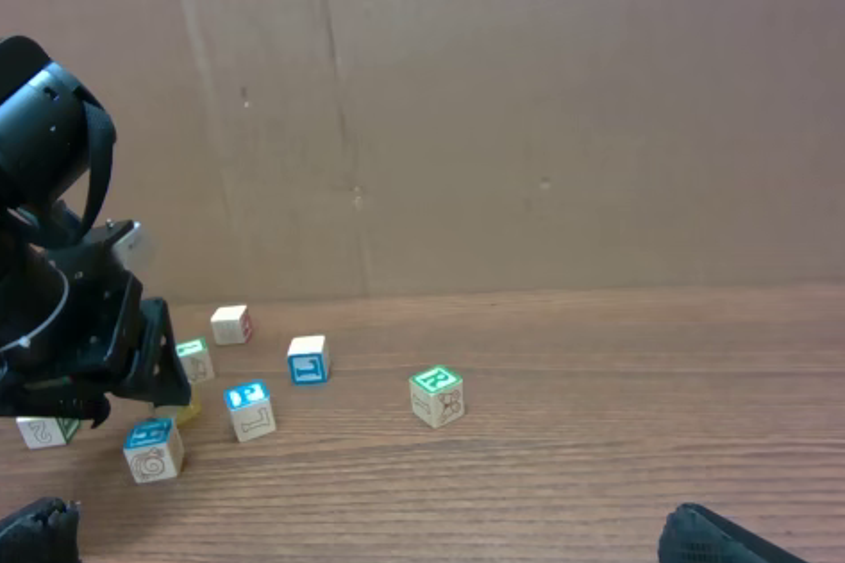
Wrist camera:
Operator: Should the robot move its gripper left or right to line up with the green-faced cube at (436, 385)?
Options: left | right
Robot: right
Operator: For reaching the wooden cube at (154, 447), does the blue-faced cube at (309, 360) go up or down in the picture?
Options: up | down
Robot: down
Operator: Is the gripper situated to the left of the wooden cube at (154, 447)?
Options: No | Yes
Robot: No
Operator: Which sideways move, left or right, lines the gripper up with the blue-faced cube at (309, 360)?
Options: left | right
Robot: left
